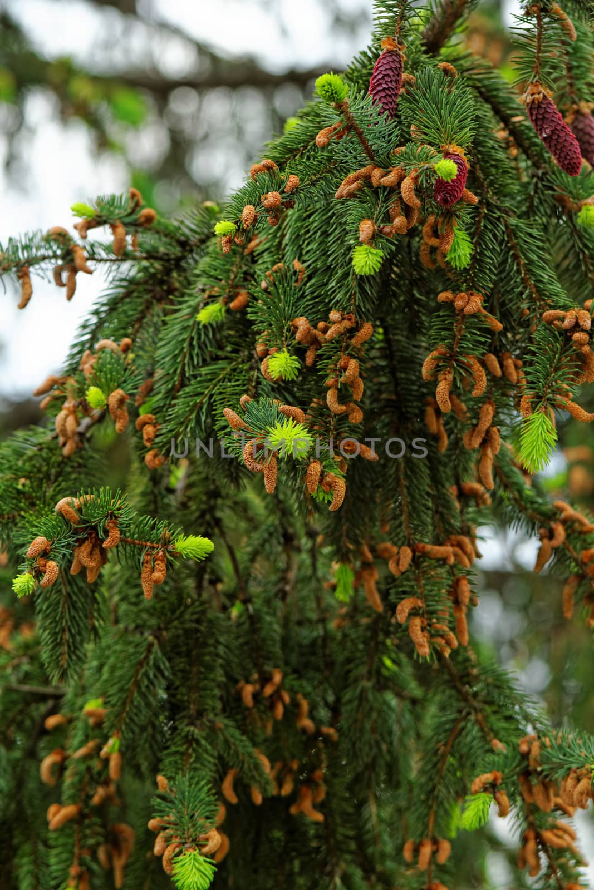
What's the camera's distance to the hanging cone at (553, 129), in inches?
24.9 inches

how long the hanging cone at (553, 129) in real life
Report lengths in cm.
5.3 centimeters

